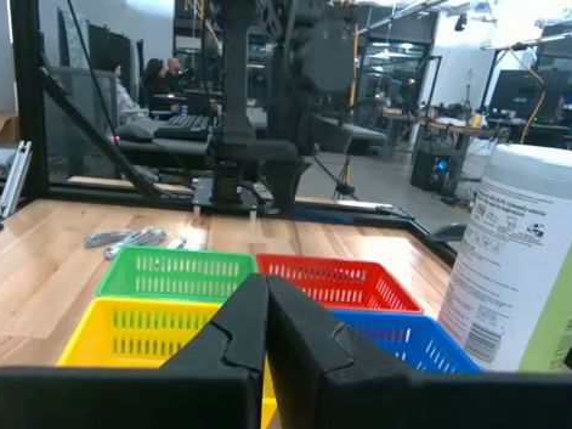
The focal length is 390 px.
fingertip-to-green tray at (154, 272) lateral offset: Left: 0.102m.
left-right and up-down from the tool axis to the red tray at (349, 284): Right: 0.127m; down: 0.180m.
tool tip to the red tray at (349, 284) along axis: 0.318m.
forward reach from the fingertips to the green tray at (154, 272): 0.306m.
